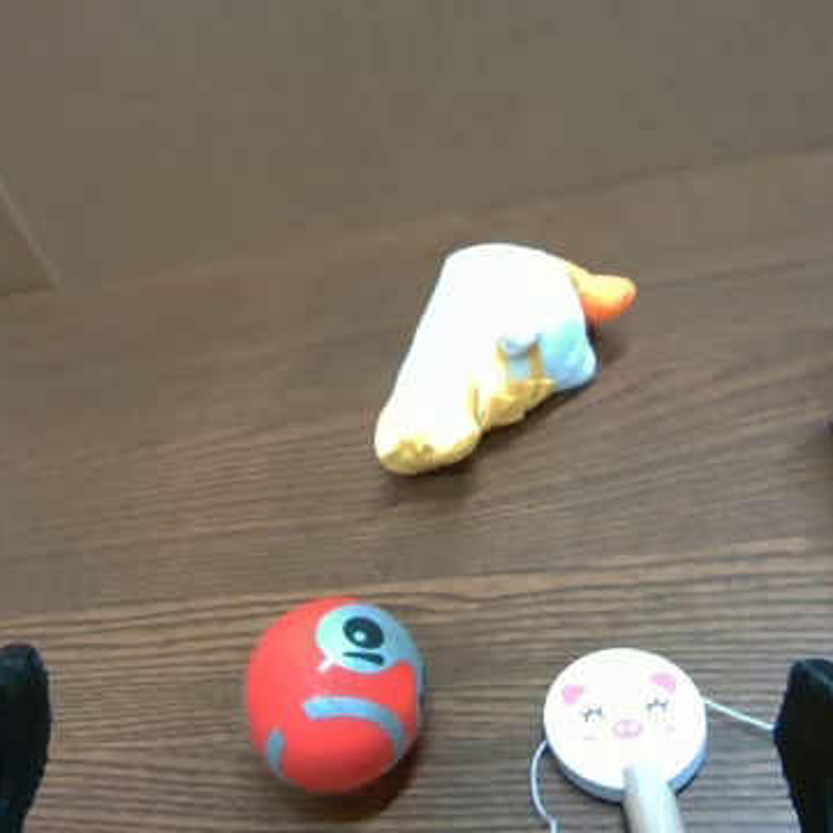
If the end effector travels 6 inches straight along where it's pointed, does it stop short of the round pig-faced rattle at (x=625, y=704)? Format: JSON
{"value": false}

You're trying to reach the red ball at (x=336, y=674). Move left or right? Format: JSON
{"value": "left"}

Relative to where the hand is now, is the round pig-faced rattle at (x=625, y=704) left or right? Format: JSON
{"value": "right"}

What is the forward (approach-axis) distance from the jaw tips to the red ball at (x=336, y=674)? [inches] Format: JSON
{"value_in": 3.7}

